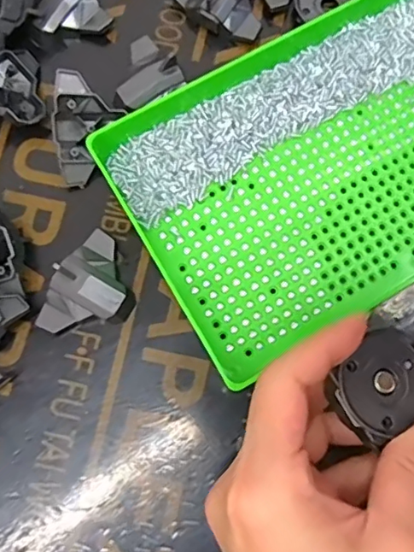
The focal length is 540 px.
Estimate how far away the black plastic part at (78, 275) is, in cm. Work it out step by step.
Edges: (99, 229), (99, 319)
Actual size ≈ 4.8 cm
Apparent size = 319 - 229 = 90 px
Distance from the camera = focal length * actual size / apparent size = 540 * 4.8 / 90 = 28.8 cm
